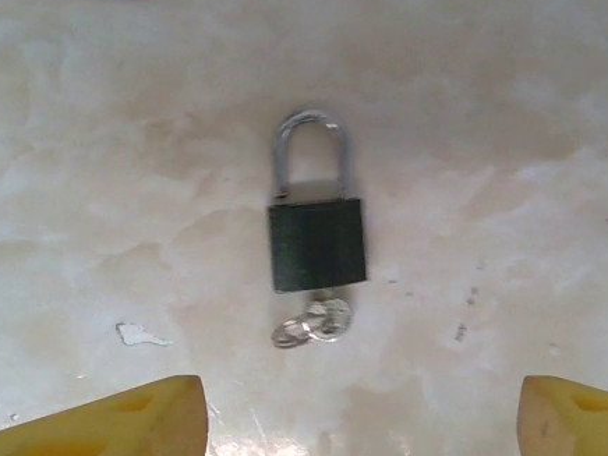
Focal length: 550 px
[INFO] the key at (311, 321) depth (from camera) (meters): 0.19
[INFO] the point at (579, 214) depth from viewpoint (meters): 0.20
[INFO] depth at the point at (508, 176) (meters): 0.20
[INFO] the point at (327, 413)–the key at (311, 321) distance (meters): 0.03
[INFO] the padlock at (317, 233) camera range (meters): 0.18
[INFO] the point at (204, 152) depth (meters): 0.18
